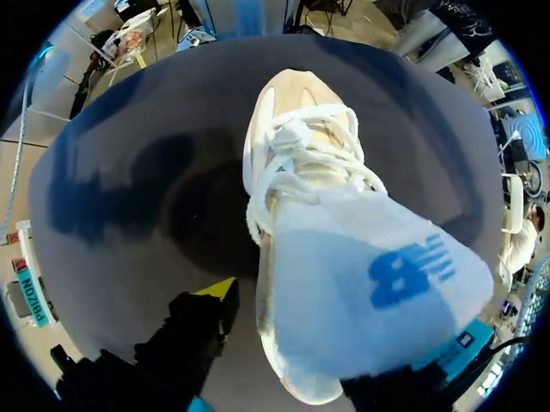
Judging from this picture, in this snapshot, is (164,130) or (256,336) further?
(256,336)

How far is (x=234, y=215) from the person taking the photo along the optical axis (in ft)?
0.594

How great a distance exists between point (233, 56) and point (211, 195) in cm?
18.3

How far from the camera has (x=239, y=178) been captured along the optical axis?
7.03 inches

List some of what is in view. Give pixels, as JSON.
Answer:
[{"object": "shoe", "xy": [301, 163]}]

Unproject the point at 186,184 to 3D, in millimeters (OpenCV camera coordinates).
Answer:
(-92, -27, 177)

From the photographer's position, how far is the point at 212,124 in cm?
17.3

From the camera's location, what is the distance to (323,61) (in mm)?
172

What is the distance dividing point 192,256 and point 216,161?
106 mm

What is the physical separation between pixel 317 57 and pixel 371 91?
0.084 meters

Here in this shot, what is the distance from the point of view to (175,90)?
0.546 ft

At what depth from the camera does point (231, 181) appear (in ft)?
0.586

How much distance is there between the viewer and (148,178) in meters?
0.174

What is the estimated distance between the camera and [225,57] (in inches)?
6.53

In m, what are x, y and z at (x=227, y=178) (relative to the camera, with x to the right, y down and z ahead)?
(-0.047, -0.033, 0.178)

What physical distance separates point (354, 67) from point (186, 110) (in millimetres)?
228
